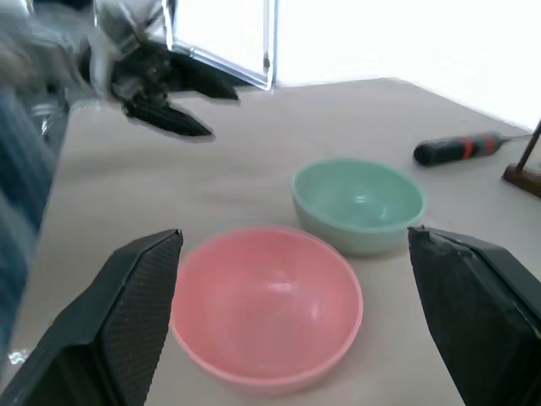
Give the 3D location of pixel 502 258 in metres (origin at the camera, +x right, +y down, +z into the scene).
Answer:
(0.049, 0.012, 0.071)

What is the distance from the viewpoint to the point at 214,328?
0.257m

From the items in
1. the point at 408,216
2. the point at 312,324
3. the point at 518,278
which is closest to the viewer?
the point at 518,278

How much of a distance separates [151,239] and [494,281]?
77 millimetres

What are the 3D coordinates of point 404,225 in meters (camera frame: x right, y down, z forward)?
(0.116, 0.019, 0.290)

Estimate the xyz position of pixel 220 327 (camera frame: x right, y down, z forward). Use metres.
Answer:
(-0.039, 0.097, 0.259)

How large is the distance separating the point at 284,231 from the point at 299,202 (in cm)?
4.5

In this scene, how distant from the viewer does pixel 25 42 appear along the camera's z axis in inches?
11.51

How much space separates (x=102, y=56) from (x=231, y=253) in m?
0.211

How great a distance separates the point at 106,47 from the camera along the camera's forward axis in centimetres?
29.5

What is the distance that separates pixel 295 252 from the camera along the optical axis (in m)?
0.287

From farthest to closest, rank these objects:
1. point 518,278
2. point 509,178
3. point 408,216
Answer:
point 509,178, point 408,216, point 518,278

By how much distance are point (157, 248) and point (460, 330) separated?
0.072 m

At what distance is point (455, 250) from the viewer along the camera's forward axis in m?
0.075

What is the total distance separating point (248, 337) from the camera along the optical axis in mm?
254

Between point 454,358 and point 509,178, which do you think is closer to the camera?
point 454,358

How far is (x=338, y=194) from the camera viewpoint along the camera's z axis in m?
0.387

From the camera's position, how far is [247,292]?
28.6 centimetres

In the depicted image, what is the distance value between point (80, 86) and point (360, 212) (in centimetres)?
31.6

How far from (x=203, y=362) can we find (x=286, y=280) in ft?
0.393

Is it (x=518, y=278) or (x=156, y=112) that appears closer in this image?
(x=518, y=278)

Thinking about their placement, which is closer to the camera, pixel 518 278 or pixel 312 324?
pixel 518 278

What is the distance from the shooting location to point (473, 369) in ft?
0.225
